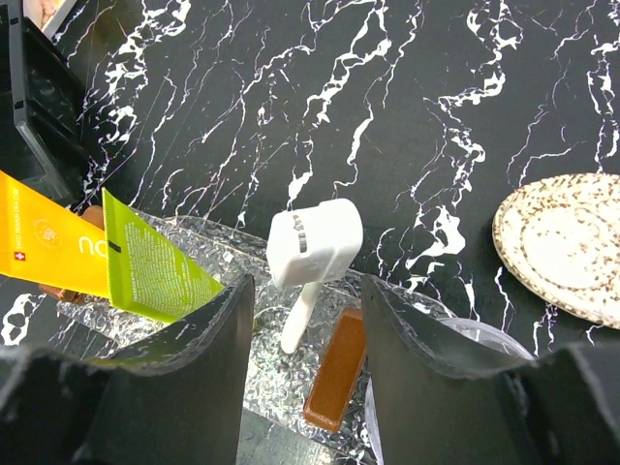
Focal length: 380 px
1. the depth at the spot at pixel (534, 113), in cm? Leave out the unit.
31.7
2. Length of the straight line joining the spot at pixel (360, 351) and the spot at pixel (534, 113), in cm? Leave out the unit.
26.3
3. Is the spot at pixel (511, 253) nearer the camera than the spot at pixel (360, 351) is?
No
4. How much larger is the depth of the spot at pixel (292, 194) than that of the spot at pixel (434, 302), in cm? Leave out the unit.
4.2
5. What's the distance to the spot at pixel (599, 319) from the camera position, in cm? Leave out the unit.
24.2
